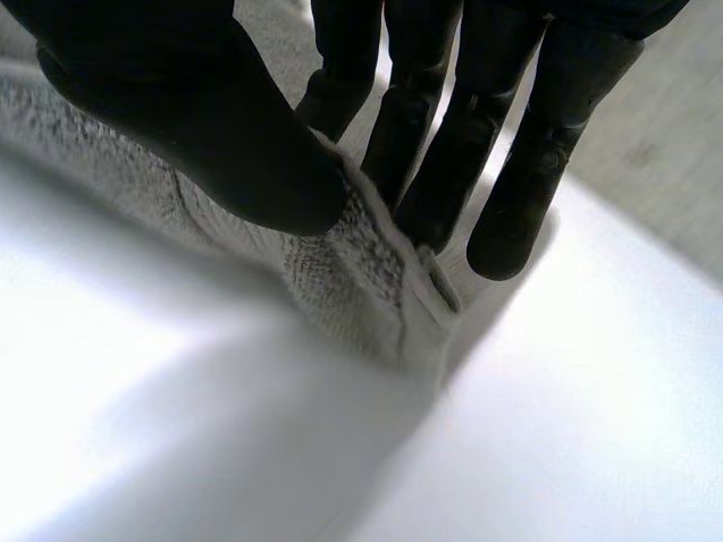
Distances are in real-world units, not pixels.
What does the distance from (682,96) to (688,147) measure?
2.23 inches

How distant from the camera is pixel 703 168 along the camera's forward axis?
0.500 meters

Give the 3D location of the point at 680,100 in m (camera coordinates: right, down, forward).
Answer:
(0.356, -0.191, 0.496)

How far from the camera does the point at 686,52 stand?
0.482 metres

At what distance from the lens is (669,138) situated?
1.678 feet

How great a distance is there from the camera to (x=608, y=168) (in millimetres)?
557

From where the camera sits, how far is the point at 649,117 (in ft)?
1.698

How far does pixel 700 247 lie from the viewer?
0.521m

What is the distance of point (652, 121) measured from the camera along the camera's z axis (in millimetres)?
517

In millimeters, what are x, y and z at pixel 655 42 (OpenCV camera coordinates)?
(329, -256, 497)

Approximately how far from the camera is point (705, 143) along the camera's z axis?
1.617 ft

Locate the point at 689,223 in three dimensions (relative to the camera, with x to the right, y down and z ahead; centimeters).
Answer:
(38.4, -5.5, 52.2)

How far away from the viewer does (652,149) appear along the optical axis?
1.720 ft
